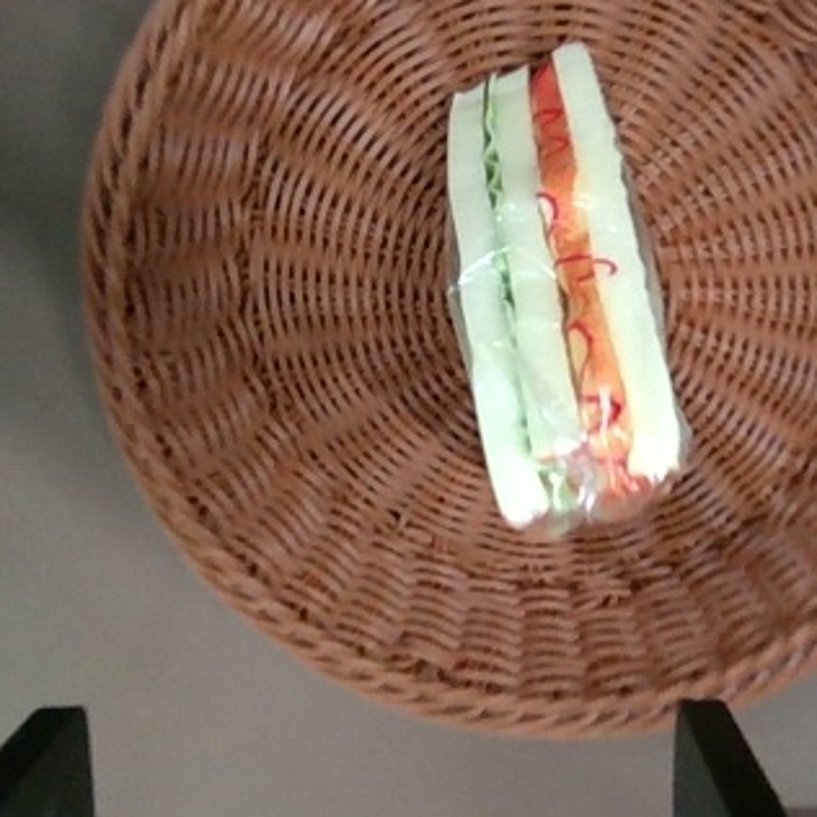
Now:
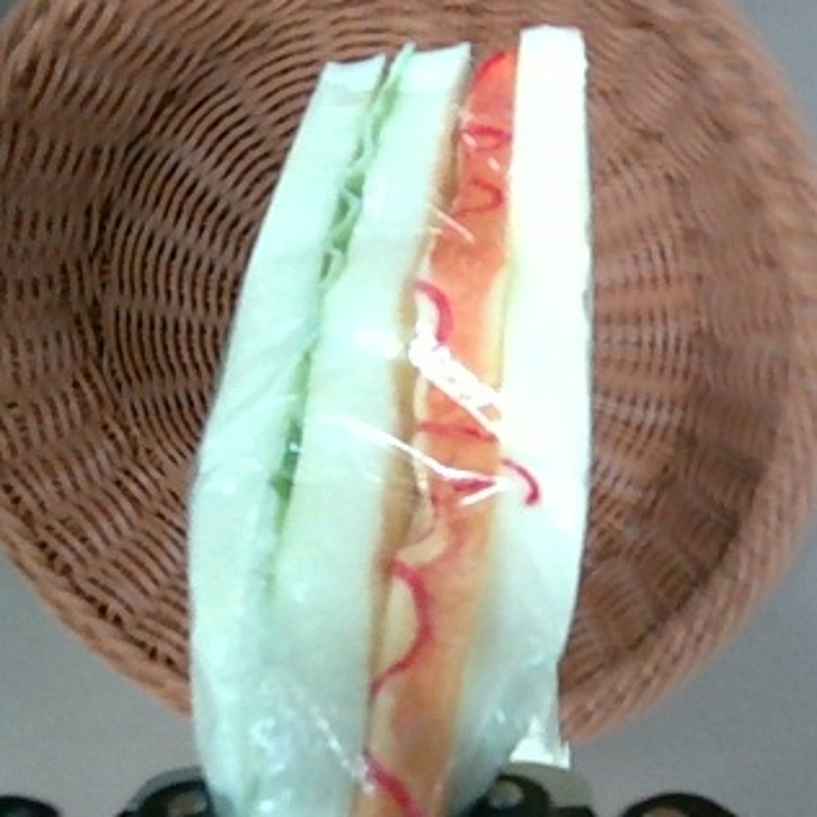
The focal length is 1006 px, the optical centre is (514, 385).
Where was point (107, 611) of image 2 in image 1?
[259, 570]
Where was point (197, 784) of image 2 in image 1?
on the gripper
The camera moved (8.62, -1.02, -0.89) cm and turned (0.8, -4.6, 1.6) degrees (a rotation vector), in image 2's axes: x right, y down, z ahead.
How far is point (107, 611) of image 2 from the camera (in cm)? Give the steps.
Match in image 1: (259, 570)
Lens distortion: small
Corrected for the turn = (259, 570) rotated by (-0.8, 4.6, -1.6) degrees = (348, 587)
Parallax in x = 348 - 107 = 241 px
Pixels from centre = 348 - 514 = -166 px
Depth = (focal length × move right - pixels from centre × move ahead) / parallax = (1006 × 8.62 - (-166) × (-0.89)) / 241 = (8671.72 - 147.74) / 241 = 8523.98 / 241 = 35.4 cm
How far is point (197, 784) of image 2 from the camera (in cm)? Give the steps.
Match in image 1: it moves with the camera, so can't triangulate
Depth ≈ 11.7 cm
